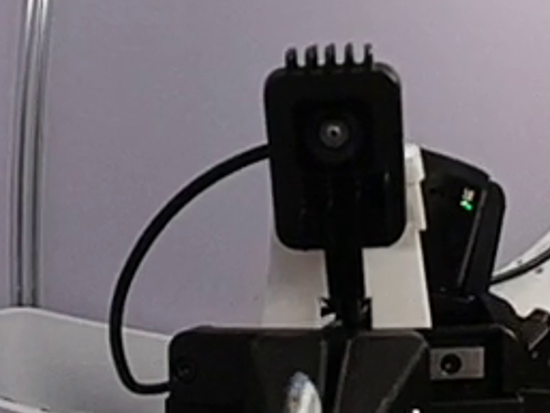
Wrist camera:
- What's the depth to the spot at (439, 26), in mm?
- 774 mm
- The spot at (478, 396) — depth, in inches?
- 7.7 in
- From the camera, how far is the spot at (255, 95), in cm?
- 85.8 cm
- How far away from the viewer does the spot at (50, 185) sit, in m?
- 0.974 m
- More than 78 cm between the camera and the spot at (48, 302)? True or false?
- true
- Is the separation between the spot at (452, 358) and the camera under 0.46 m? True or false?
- true
